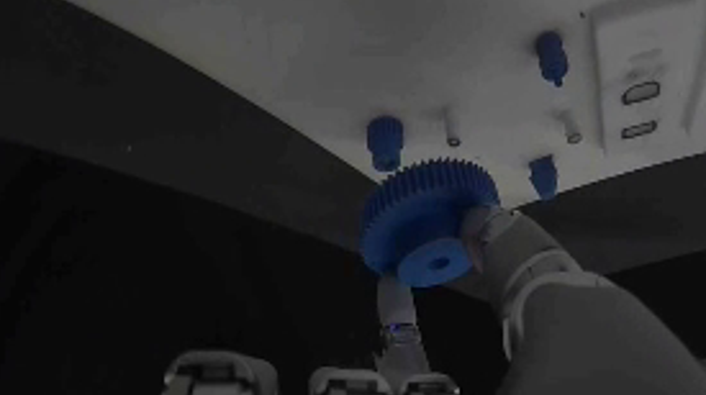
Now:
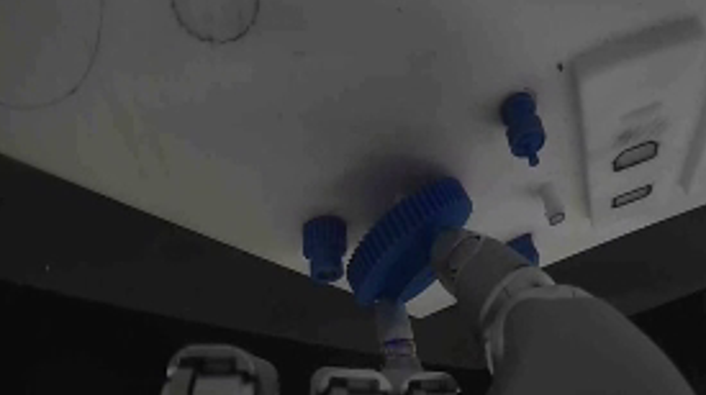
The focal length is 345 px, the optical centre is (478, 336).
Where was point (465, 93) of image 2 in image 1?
[511, 28]
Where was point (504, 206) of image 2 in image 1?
[532, 124]
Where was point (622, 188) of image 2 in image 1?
[630, 121]
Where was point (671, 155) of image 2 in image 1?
[672, 96]
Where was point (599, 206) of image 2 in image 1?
[611, 135]
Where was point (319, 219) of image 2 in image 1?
[384, 119]
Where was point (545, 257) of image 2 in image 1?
[564, 180]
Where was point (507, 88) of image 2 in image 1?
[541, 27]
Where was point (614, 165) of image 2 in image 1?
[624, 99]
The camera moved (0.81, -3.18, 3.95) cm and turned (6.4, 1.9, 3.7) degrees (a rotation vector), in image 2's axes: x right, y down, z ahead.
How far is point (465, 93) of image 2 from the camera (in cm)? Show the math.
Match in image 1: (511, 28)
Lens distortion: too large to triangulate
Depth: about 10.9 cm
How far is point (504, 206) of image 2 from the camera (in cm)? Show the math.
Match in image 1: (532, 124)
Lens distortion: too large to triangulate
Depth: about 18.2 cm
